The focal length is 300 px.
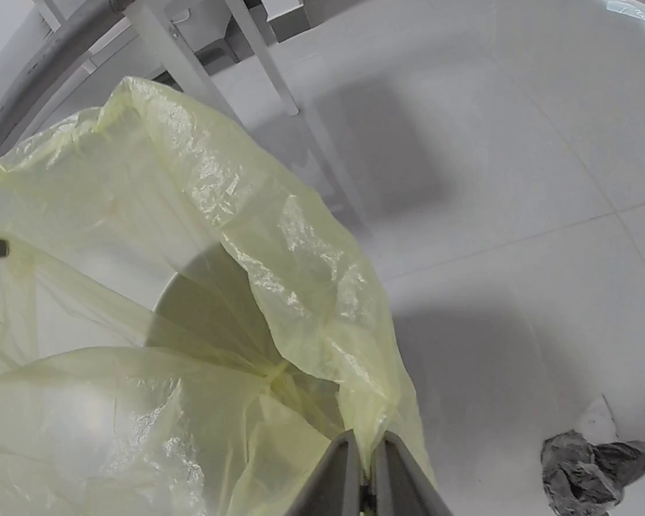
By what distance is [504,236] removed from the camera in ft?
1.332

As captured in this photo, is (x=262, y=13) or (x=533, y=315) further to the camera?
(x=262, y=13)

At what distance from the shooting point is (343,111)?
0.672 m

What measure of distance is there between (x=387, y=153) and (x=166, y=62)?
0.412 m

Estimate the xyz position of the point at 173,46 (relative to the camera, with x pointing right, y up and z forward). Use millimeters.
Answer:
(-152, 209, 255)

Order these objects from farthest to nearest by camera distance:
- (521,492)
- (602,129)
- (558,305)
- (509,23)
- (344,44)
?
(344,44) > (509,23) > (602,129) > (558,305) > (521,492)

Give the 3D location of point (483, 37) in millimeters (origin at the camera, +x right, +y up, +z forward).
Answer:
(411, 608, 643)

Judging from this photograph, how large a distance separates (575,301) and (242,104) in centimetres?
95.4

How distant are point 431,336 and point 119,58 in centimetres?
134.0

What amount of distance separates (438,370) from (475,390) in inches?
2.17

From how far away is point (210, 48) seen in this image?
981mm

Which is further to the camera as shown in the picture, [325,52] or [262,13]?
[262,13]

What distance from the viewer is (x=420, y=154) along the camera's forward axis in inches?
20.94

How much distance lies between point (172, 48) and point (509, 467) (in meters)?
0.598

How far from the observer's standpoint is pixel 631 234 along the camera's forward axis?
321mm

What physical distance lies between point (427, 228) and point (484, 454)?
336 mm

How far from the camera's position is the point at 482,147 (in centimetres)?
48.9

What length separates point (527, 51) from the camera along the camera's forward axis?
56.6cm

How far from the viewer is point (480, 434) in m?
0.308

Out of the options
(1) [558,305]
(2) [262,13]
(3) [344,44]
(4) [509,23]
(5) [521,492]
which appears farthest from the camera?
(2) [262,13]

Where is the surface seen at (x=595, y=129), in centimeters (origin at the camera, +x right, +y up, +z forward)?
(50.9, 26.0, 41.5)

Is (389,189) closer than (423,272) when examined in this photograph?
No

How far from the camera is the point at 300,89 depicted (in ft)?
2.580
